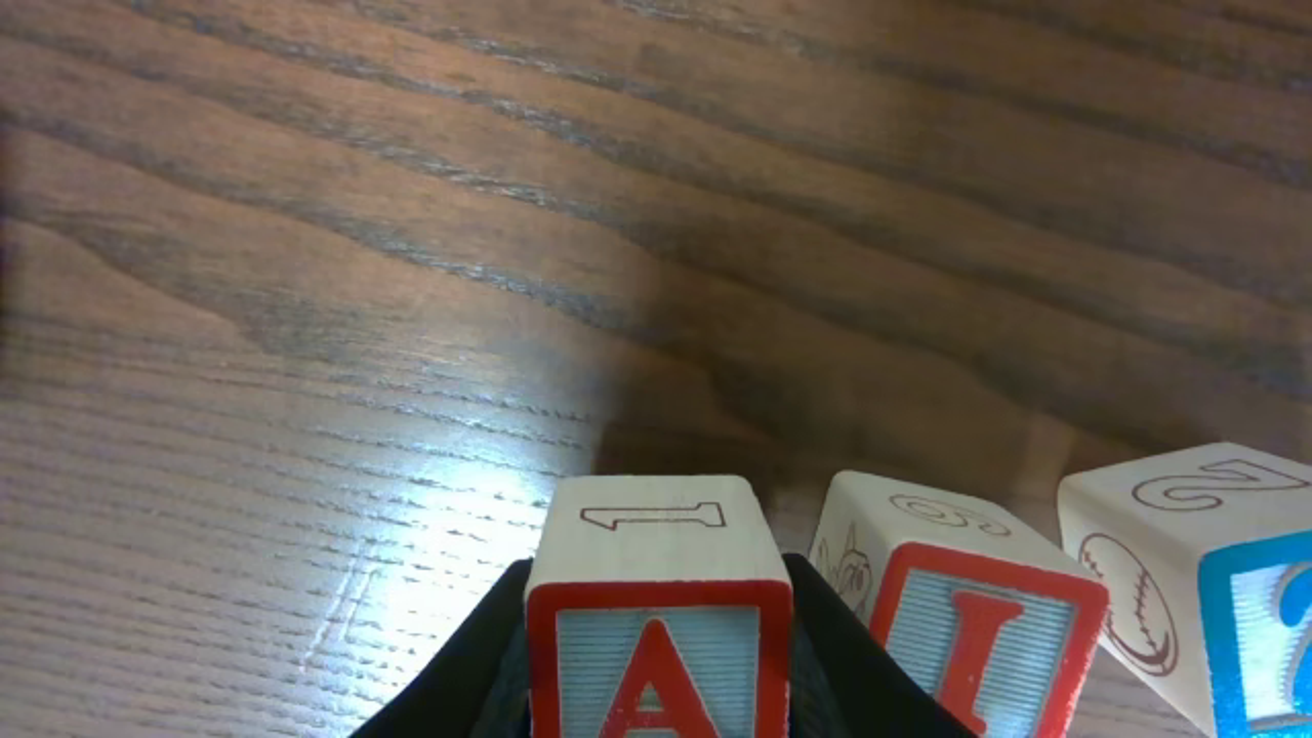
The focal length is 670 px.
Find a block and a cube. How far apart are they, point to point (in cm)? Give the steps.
Block: pixel (659, 593), depth ~ 7.5 cm
Cube: pixel (1185, 521), depth ~ 9.0 cm
Difference across the image ~ 7.2 cm
Depth difference = 9.0 - 7.5 = 1.5 cm
Straight-line distance = sqrt(difference across the image**2 + depth difference**2) = sqrt(7.2**2 + 1.5**2) = 7.4 cm
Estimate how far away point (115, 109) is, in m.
0.108
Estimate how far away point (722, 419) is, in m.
0.113
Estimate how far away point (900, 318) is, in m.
0.110
